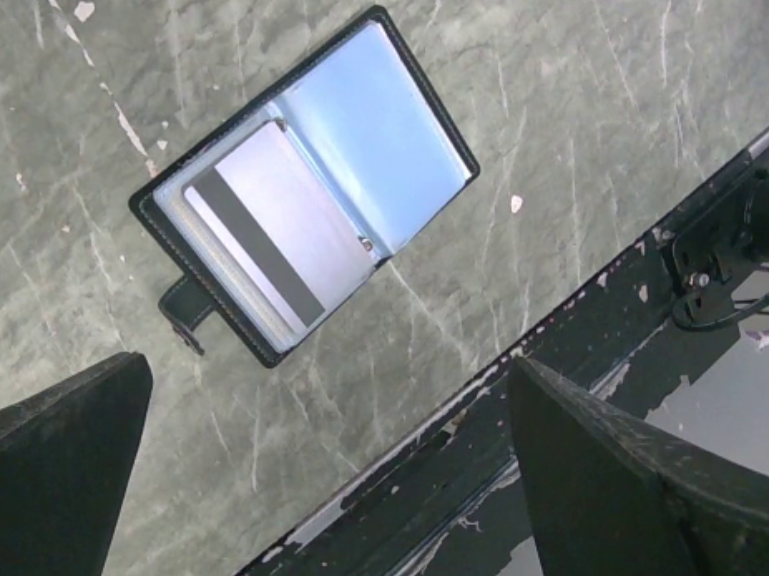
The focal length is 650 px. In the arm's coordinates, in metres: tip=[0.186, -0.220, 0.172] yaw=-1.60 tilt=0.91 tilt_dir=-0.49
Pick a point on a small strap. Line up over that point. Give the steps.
Small strap: pixel (185, 302)
Going straight down, the gripper lands at: (181, 305)
Error right in the image ≈ 0.001 m
Error up in the image ≈ 0.001 m
Image right, in the arm's axes = (cos(yaw), sin(yaw)) = (cos(-1.60), sin(-1.60)) = (-0.029, -1.000)
Image up, in the arm's axes = (-sin(yaw), cos(yaw)) = (1.000, -0.029)
Move = error right * image right + error up * image up = 0.001 * (-0.029, -1.000) + 0.001 * (1.000, -0.029) = (0.001, -0.001) m
Goal = tip + move = (0.186, -0.220) + (0.001, -0.001) = (0.187, -0.221) m
Length of the move = sqrt(0.001^2 + (-0.001)^2) = 0.001 m
Lined up to begin with (within 0.02 m)? 0.001 < 0.02, so yes
